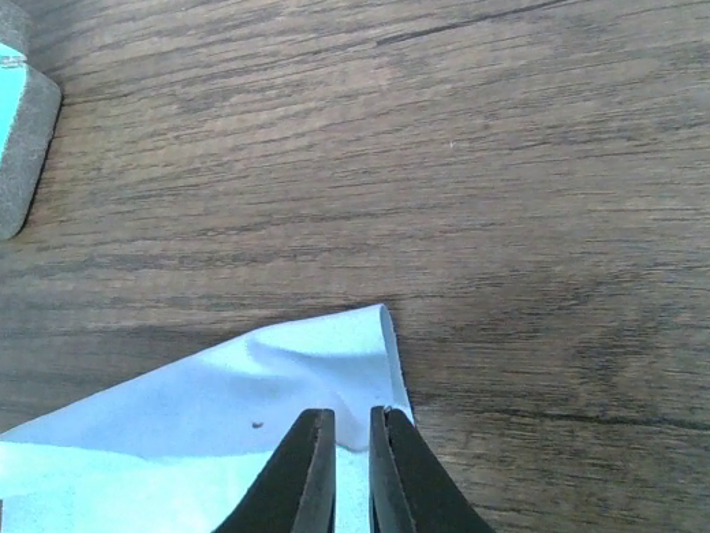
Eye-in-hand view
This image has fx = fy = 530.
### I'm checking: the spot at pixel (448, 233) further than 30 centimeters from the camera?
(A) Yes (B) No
B

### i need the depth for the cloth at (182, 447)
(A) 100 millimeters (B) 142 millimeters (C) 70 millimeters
B

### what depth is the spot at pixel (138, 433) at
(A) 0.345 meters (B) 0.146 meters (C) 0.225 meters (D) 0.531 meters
B

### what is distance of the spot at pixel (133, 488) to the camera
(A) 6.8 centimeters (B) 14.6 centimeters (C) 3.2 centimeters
B

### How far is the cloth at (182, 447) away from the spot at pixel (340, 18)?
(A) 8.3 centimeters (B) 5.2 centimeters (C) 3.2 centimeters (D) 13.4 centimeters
D

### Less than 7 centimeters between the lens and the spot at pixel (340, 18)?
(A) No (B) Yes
A

